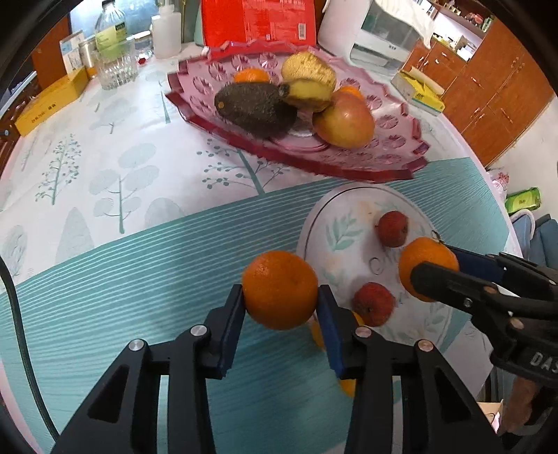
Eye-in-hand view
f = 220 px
**Scanning this photo from bottom to top, which do you reach first, the round orange at (279, 284) or the avocado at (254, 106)?**
the round orange

**If a depth map placed the avocado at the distance where the round orange at (279, 284) really is, would the mapped distance for the avocado be too high or too low?**
too low

**If an editor dragged the two together until they overlapped, respecting occlusion by depth, which of the round orange at (279, 284) or the avocado would get covered?**
the avocado

